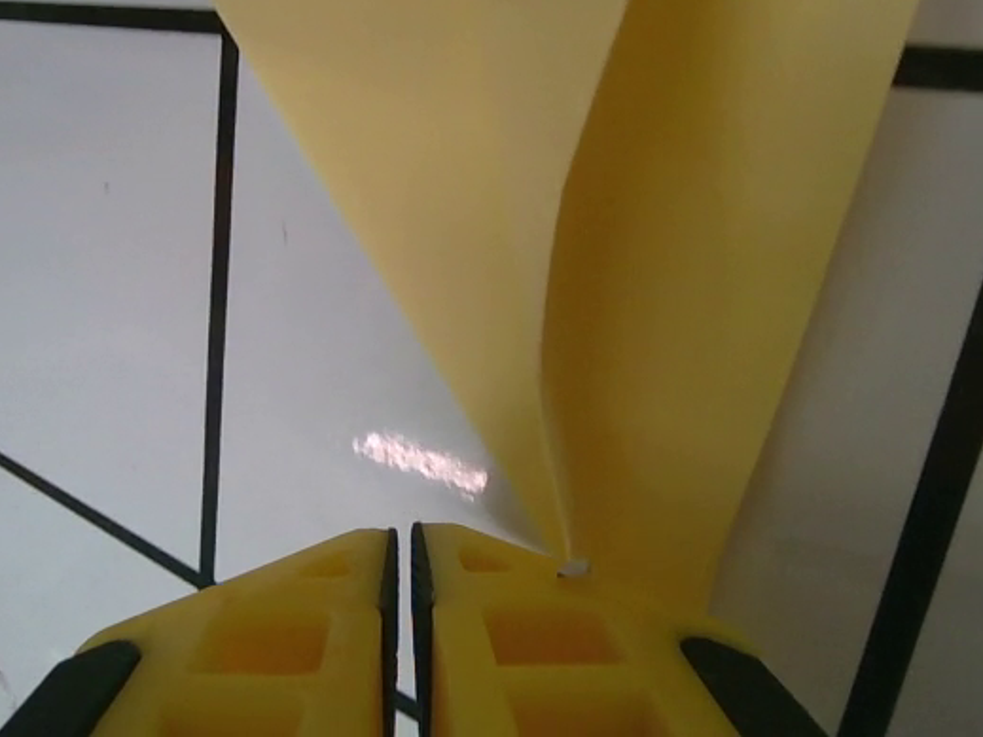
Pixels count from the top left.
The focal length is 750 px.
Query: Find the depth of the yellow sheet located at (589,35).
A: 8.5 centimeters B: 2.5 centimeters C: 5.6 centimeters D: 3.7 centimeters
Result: A
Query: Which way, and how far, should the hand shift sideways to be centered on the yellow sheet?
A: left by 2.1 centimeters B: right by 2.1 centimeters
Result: B
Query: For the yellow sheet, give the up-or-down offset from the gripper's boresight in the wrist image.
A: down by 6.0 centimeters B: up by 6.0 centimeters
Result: B
